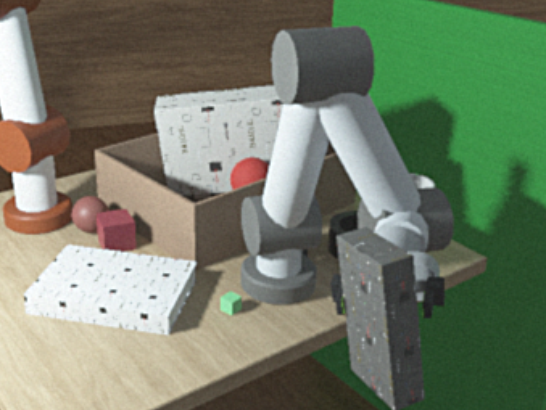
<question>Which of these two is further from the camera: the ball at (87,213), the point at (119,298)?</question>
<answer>the ball at (87,213)</answer>
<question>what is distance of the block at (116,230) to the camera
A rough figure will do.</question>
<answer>1.2 metres</answer>
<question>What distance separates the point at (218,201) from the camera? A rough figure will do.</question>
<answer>1.2 metres</answer>
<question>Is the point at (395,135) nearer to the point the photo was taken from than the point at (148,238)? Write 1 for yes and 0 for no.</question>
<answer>0</answer>
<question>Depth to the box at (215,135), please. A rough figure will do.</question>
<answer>1.3 metres</answer>
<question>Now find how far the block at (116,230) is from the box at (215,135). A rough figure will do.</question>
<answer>0.3 metres</answer>
